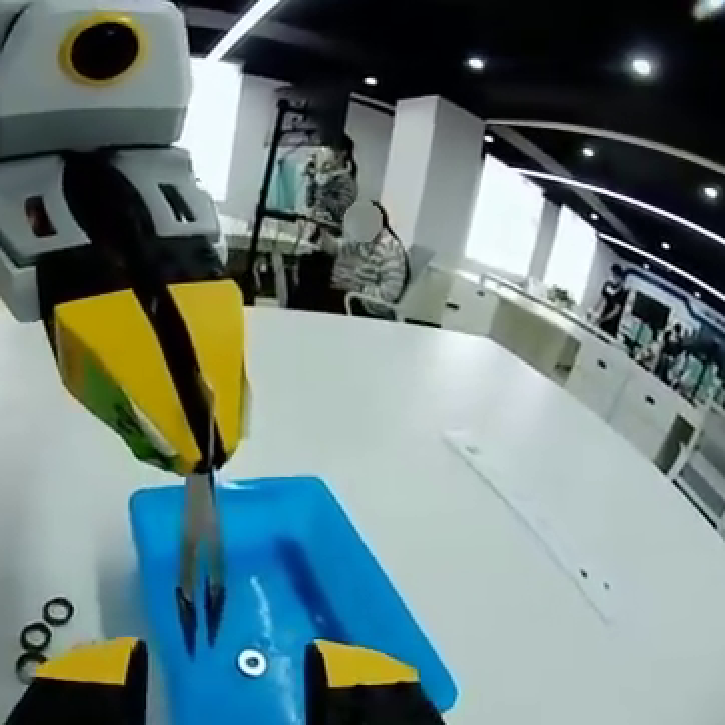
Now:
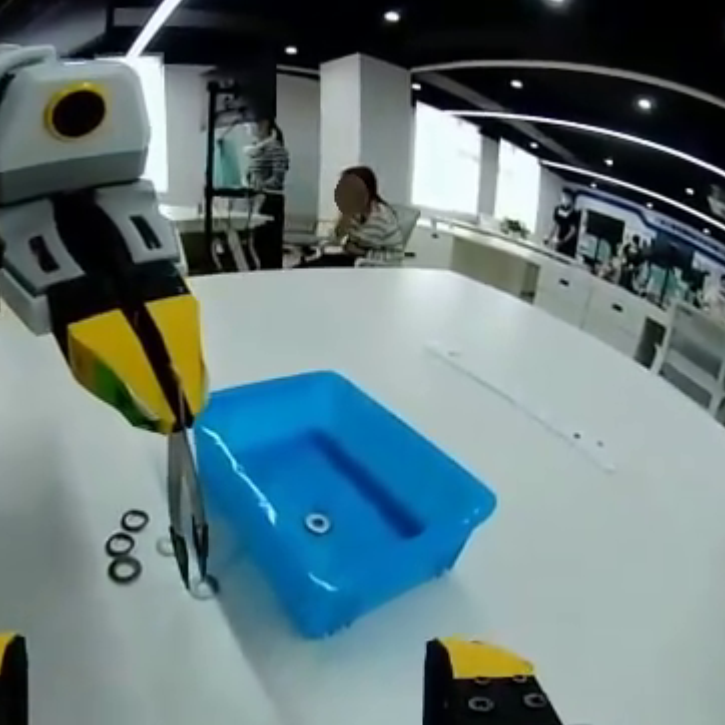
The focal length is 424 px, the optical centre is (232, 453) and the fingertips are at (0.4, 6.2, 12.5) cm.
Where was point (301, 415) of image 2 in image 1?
[274, 521]
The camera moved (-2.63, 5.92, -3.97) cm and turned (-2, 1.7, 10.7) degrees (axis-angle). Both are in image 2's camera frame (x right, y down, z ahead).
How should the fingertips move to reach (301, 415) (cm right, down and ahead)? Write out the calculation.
Match in image 1: (274, 521)
Lens distortion: small
Without the rotation = (274, 521) rotated by (2, -1.7, -10.7) degrees = (272, 498)
Parallax in y = 498 - 415 = 83 px
Pixels from centre = 498 - 453 = 45 px
Depth = (focal length · move down - pixels from centre · move ahead) / parallax = (424 · 5.92 - 45 · (-3.97)) / 83 = (2510.08 - (-178.65)) / 83 = 2688.73 / 83 = 32.4 cm
Right of the camera ≈ 5.4 cm
Down from the camera ≈ -3.0 cm
Offset = (right, down, depth) - fingertips = (5.4, -3.0, 32.4) - (0.4, 6.2, 12.5) = (5.0, -9.2, 19.9) cm
Would closing now pinch that exact spot? no
